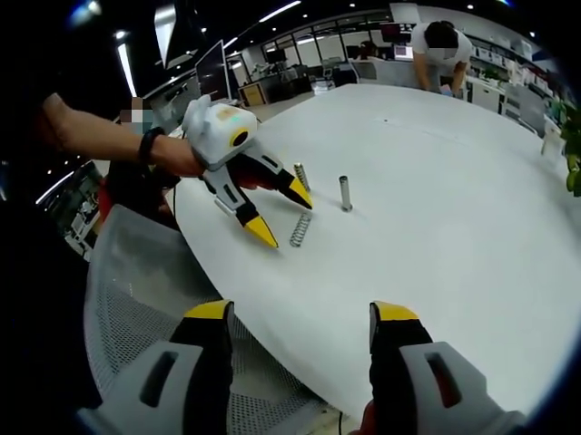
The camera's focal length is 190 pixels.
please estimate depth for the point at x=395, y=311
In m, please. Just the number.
0.083

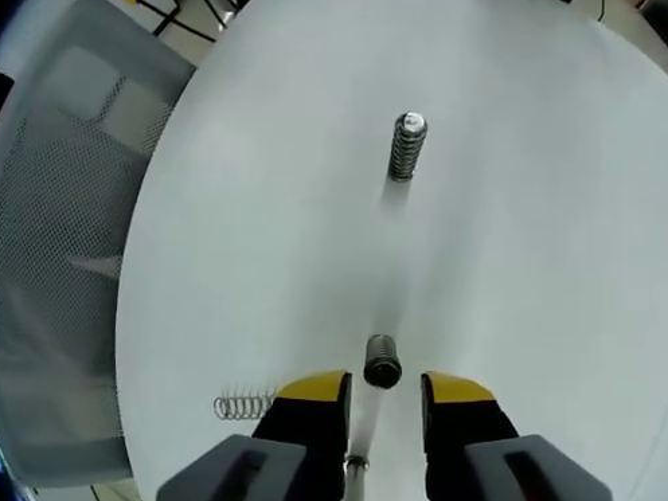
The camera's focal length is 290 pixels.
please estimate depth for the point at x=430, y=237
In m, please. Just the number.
0.165

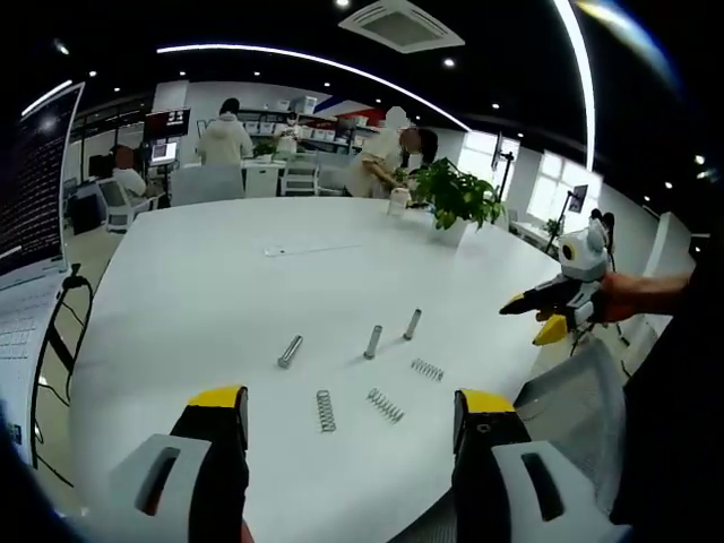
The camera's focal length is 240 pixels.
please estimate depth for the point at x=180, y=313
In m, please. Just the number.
0.327

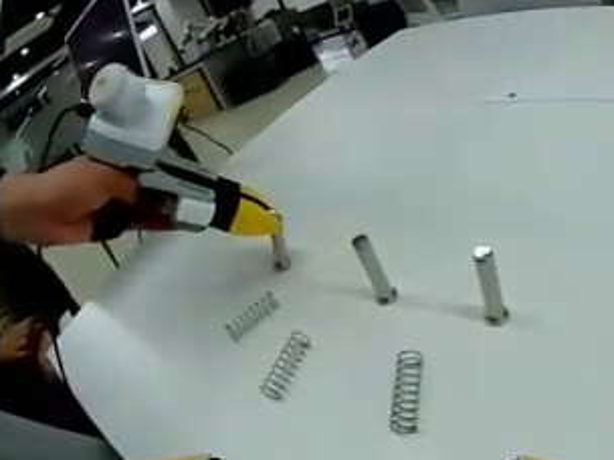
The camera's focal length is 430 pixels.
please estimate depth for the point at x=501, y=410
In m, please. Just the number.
0.202

